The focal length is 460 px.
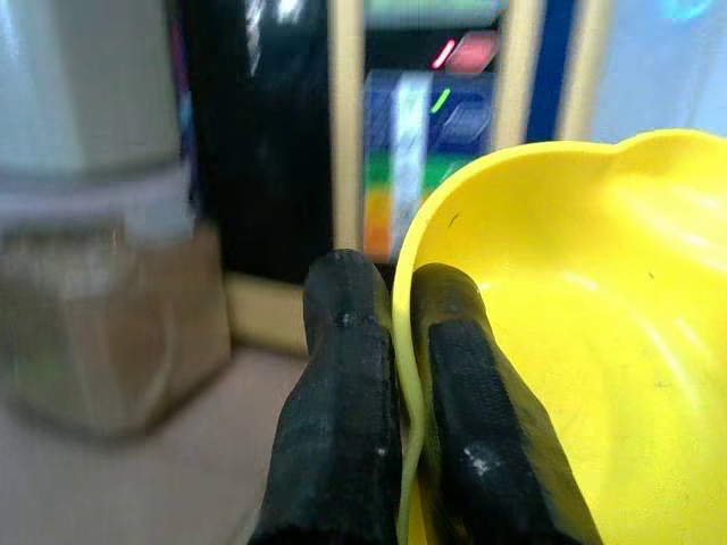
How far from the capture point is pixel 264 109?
0.861ft

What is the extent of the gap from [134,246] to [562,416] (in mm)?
203

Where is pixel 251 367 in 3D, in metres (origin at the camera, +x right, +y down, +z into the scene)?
(-0.081, 0.066, 0.314)

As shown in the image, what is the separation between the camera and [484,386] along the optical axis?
0.060 meters

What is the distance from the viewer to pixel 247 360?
0.320m

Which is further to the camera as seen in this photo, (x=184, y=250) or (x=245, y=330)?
(x=245, y=330)

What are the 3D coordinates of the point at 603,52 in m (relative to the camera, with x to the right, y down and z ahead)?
(0.109, -0.102, 0.210)

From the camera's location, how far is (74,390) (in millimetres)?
241

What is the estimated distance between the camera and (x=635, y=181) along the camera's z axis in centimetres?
13.6

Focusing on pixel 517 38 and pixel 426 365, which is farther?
pixel 517 38

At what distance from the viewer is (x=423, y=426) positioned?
0.214 feet

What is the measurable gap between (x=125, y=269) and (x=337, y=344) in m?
0.194

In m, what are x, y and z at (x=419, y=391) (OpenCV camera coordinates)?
(0.008, 0.018, 0.068)

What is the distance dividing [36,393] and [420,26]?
289 mm

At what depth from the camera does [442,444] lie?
0.191 ft

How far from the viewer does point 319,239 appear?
0.281 meters

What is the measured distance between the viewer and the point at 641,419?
12.6 centimetres

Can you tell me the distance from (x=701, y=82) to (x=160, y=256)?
396mm

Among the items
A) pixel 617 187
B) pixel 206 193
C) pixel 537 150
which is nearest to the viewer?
pixel 537 150

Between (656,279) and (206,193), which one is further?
(206,193)

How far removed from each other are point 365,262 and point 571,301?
86 millimetres

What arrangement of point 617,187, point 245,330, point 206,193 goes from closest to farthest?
point 617,187
point 206,193
point 245,330

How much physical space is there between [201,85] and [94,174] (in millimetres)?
88
